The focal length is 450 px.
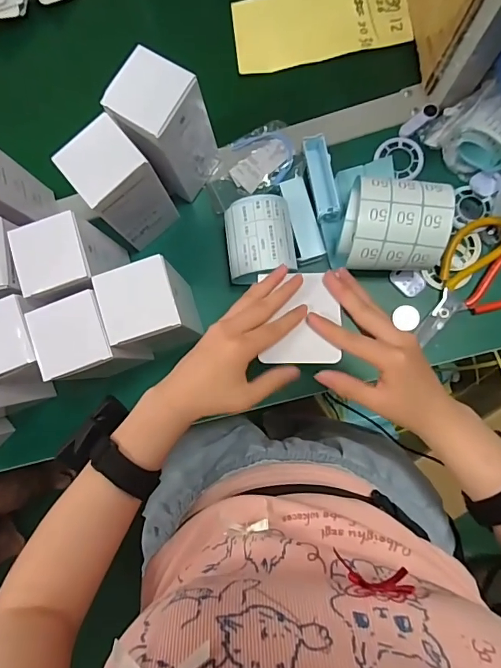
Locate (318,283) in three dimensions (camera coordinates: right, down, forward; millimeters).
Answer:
(57, -44, 400)

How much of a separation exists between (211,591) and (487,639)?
0.13 meters

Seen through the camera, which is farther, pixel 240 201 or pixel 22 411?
pixel 22 411

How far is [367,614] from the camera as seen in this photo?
219mm

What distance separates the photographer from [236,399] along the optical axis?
0.36 metres

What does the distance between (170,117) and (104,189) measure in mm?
94

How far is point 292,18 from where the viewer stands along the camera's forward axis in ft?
1.97

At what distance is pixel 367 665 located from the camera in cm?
19.6

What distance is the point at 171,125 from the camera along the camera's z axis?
1.429 feet

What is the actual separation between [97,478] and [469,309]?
1.484ft

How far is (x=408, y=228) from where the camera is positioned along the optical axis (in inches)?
19.23

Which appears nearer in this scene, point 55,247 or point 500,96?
point 55,247

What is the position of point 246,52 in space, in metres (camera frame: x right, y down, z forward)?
(-0.008, -0.371, 0.598)

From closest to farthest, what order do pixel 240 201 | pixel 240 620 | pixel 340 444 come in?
pixel 240 620 → pixel 340 444 → pixel 240 201

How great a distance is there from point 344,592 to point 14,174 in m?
0.52

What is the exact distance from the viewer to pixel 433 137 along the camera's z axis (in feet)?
1.86

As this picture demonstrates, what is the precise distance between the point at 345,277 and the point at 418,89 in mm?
331

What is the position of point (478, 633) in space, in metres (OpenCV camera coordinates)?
(0.104, 0.138, 0.217)

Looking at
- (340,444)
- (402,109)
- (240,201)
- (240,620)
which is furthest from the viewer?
(402,109)

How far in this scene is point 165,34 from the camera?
0.72 m

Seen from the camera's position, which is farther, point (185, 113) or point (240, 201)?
point (240, 201)

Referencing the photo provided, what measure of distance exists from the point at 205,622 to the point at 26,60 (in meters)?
0.80

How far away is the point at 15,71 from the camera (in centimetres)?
67.8
